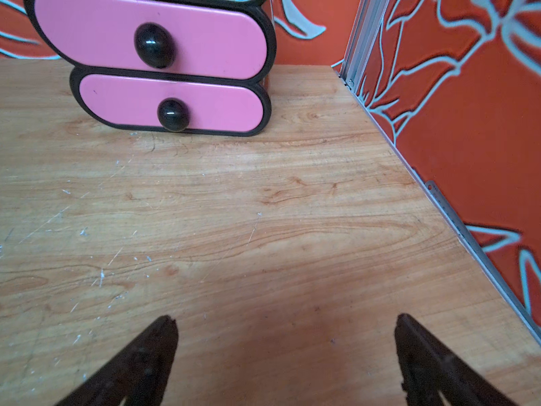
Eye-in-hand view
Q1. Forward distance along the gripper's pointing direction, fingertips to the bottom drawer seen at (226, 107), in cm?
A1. about 19.5 centimeters

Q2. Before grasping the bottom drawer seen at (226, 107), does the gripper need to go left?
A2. yes

